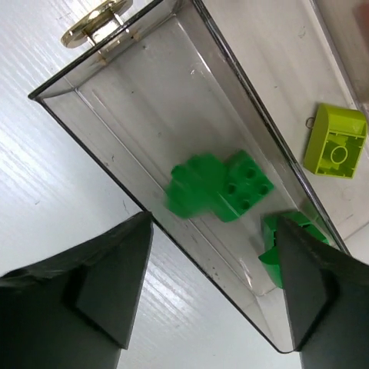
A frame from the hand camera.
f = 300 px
camera range to the tray at (110, 85) (cm) ... 18
camera range to the brass-coloured fitting at (94, 19) (cm) ... 13
camera range to the green brick at (236, 188) (cm) ... 20
